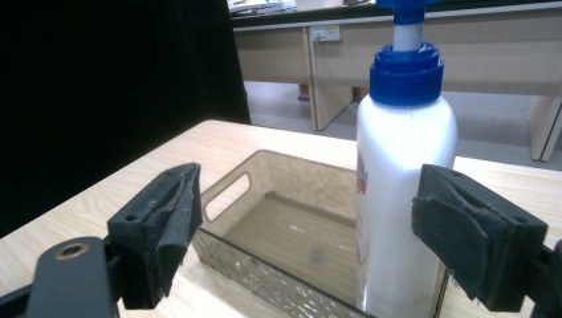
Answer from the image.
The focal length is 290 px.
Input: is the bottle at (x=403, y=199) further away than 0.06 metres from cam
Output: yes
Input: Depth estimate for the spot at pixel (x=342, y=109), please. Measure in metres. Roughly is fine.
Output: approx. 2.1 metres
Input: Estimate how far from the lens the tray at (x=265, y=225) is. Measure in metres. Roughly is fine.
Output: approx. 0.4 metres
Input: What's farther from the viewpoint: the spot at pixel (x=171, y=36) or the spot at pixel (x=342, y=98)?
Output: the spot at pixel (x=342, y=98)
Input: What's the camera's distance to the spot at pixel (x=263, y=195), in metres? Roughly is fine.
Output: approx. 0.4 metres
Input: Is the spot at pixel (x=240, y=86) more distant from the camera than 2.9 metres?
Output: no
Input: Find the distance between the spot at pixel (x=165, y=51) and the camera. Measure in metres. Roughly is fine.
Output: approx. 1.4 metres
